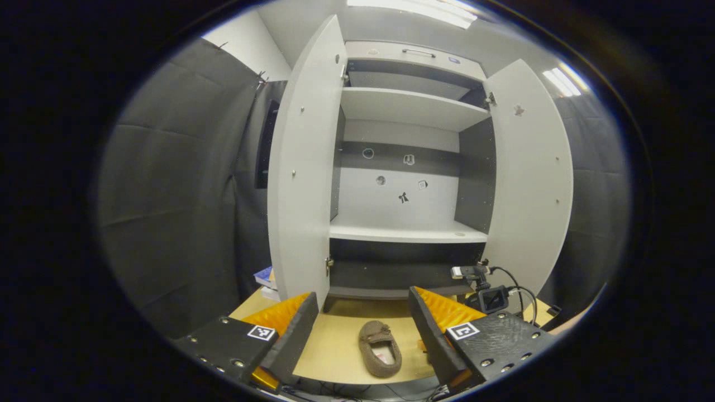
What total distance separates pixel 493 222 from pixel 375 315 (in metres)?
0.453

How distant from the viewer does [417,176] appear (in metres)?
0.660

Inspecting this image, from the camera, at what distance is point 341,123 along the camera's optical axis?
1.826ft

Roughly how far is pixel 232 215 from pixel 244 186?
0.221 m

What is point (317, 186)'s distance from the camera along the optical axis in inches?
12.22

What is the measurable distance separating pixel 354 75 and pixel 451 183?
615 millimetres

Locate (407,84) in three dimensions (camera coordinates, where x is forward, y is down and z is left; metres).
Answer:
(0.527, -0.516, -0.192)

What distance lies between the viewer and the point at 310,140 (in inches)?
9.96

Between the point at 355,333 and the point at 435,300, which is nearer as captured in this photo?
the point at 435,300

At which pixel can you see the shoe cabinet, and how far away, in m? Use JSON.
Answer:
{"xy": [408, 231], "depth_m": 0.475}

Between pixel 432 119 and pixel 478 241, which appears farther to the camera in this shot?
pixel 432 119

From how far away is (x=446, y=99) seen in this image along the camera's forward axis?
0.405m

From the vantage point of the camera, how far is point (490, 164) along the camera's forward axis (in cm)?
42.6

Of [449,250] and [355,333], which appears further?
[449,250]

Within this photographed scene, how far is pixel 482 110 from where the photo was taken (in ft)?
1.284

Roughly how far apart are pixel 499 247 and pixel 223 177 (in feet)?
4.251

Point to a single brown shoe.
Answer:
[380,349]

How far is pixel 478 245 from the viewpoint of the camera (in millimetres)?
443

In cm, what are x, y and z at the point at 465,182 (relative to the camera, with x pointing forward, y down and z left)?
(58.7, -8.4, -40.7)
